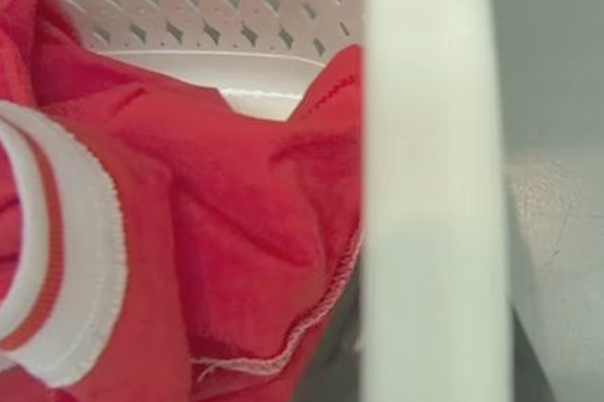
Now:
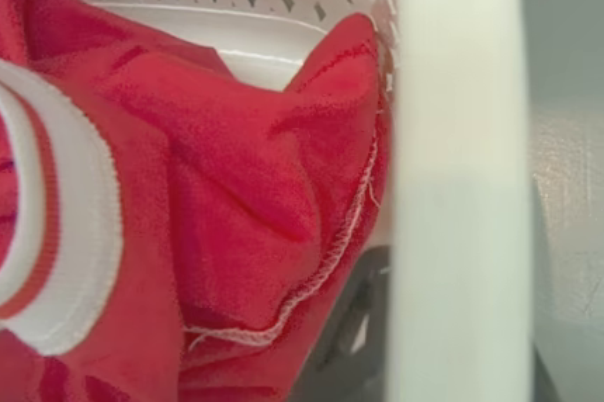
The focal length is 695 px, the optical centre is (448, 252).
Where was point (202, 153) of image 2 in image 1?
[209, 189]
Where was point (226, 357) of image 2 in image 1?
[236, 388]
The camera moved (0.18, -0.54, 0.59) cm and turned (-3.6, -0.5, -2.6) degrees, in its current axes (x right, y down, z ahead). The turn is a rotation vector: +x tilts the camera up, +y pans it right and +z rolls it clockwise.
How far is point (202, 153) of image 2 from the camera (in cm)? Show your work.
In image 1: (209, 189)
Lens distortion: small
With the camera's turn undone = (209, 189) rotated by (3.6, 0.5, 2.6) degrees = (218, 134)
Disparity in y = 134 - 153 = -19 px
Pixels from centre = 134 - 252 = -118 px
Depth = (focal length * move down - pixels from centre * move ahead) / disparity = (695 * (-0.54) - (-118) * 0.59) / (-19) = (-375.3 - (-69.62)) / (-19) = -305.68 / (-19) = 16.1 cm
